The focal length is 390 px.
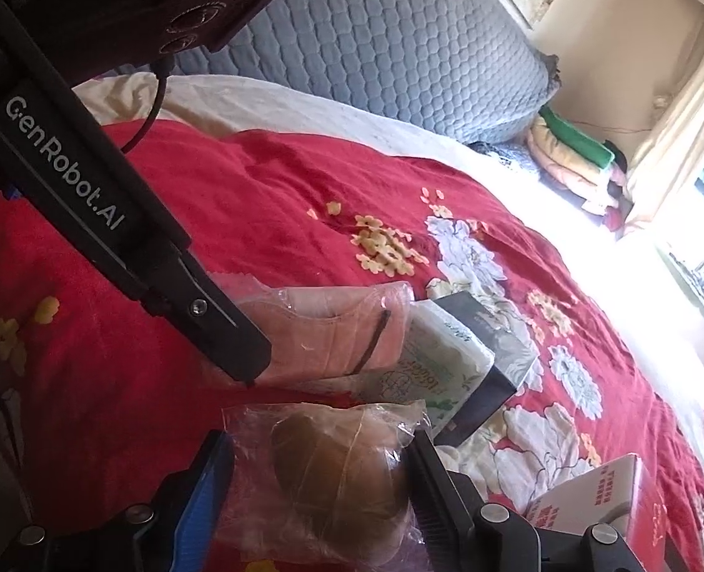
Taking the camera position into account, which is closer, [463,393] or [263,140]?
[463,393]

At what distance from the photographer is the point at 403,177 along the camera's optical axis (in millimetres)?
554

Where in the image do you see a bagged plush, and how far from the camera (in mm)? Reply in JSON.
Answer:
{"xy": [333, 486], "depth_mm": 92}

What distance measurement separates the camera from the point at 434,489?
0.081 meters

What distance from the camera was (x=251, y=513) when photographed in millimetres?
92

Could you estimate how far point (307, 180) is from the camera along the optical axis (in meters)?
0.406

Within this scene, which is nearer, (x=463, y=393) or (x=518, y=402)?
(x=463, y=393)

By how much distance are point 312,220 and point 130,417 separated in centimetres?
23.6

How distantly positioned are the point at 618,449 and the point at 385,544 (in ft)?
1.317

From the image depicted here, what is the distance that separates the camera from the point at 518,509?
206 mm

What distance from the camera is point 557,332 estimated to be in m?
0.457

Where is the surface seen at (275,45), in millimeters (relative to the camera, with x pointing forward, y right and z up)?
(609, -130, 453)

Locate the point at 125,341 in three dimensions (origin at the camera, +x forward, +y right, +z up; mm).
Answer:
(175, -118, -26)

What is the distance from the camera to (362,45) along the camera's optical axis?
2.451 feet

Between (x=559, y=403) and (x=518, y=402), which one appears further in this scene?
(x=559, y=403)

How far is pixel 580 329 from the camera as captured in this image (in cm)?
51.1

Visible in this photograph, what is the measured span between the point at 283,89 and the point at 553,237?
27.41 inches

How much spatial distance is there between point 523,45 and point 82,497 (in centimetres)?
178.9
